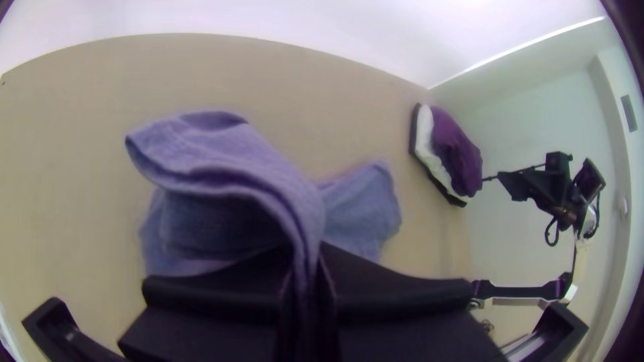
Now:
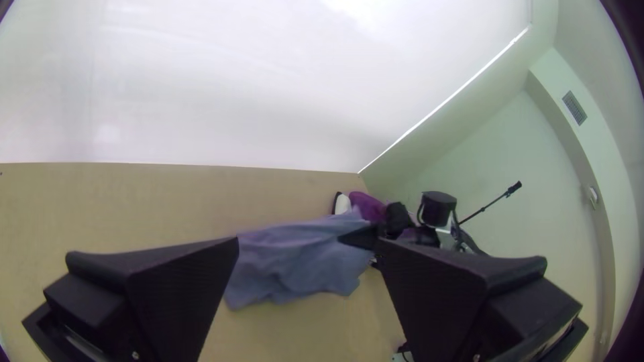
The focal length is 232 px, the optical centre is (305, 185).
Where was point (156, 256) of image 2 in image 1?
on the gripper
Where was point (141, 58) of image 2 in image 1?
out of view
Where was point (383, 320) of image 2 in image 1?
[440, 253]
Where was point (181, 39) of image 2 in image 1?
out of view
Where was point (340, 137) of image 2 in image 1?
[417, 48]
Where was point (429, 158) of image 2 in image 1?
[485, 98]
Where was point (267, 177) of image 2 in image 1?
[350, 69]
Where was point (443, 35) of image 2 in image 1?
out of view
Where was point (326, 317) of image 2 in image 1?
[399, 241]
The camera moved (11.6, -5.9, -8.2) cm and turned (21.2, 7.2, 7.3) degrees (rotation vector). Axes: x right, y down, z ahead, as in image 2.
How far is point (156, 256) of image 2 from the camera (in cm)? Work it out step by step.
Same point in image 1: it moves with the camera, so can't triangulate
Estimated depth ≈ 5.6 cm
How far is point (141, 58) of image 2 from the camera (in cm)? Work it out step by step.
Same point in image 1: out of view, so can't triangulate
Estimated depth ≈ 31.3 cm
